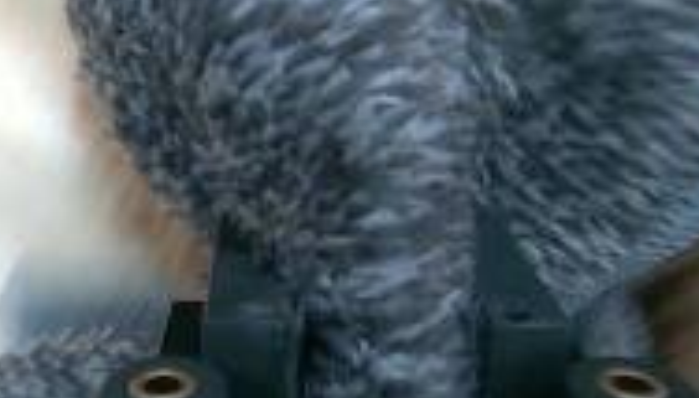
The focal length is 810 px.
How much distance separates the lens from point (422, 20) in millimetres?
73

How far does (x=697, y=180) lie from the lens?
8.9 cm

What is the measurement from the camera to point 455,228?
7.4 centimetres

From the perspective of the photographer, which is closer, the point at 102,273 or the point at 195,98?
the point at 195,98

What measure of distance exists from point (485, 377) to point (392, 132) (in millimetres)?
24

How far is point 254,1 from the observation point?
0.239ft

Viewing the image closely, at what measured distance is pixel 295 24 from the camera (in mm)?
72

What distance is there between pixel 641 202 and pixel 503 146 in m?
0.016

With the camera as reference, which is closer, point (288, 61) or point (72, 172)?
point (288, 61)

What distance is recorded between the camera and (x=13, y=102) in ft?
0.526

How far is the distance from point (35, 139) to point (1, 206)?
0.015 m

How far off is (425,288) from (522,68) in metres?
0.030

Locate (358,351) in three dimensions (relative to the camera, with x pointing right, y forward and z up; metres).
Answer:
(0.001, 0.073, -0.014)

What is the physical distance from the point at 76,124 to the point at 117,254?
0.029m

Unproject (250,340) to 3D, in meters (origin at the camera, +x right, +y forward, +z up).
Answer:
(-0.009, 0.073, -0.013)

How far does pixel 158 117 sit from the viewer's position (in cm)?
8.1

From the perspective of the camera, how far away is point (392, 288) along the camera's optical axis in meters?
0.072

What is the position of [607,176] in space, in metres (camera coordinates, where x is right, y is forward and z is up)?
(0.028, 0.090, 0.002)

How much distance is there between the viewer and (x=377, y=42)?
7.2 centimetres

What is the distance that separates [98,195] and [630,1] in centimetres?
11.0

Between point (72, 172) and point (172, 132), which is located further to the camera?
point (72, 172)
